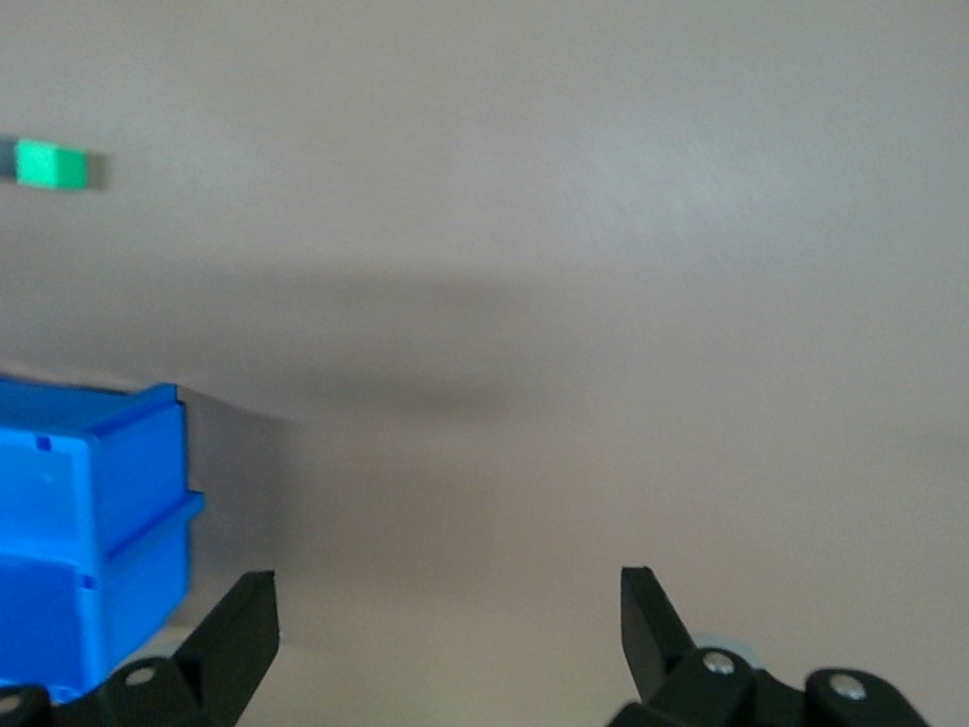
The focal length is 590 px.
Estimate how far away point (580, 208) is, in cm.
49.9
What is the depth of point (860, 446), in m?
0.52
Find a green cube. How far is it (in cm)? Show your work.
Position in the image: (49, 165)
Edges: (48, 188), (54, 145)
Size in the image = sqrt((54 - 48)^2 + (188 - 145)^2) = 43 px
Physical size: about 3.8 cm
Distance = focal length * physical size / size in the image = 590 * 3.8 / 43 = 52.1 cm
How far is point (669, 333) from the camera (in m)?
0.51
